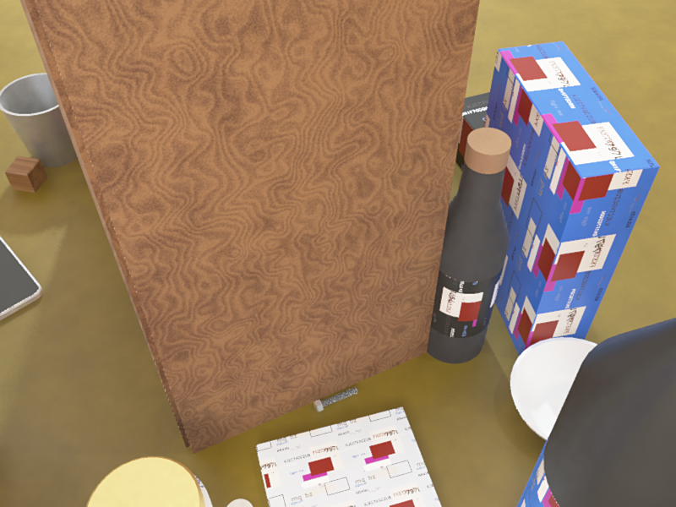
> Checking: how far is the bottle at <471, 252> from the box at <561, 191> in millimeters?
78 millimetres.
> From where this photo was taken, how far away is the cube at <26, 174> in millimeters?
770 millimetres.
> depth of the box at <561, 191>
I need it in millimeters.
504 millimetres.
> What is the distance between the bolt at <334, 399> and the cube at <26, 174>, measured point to point in millimeters?
434 millimetres.
> Estimate how far from the lens the bolt at <334, 399> is. I need it in millimeters.
602 millimetres.
> Is pixel <94, 172> further back in the scene than the bottle at <471, 252>? (Y/N)
N.
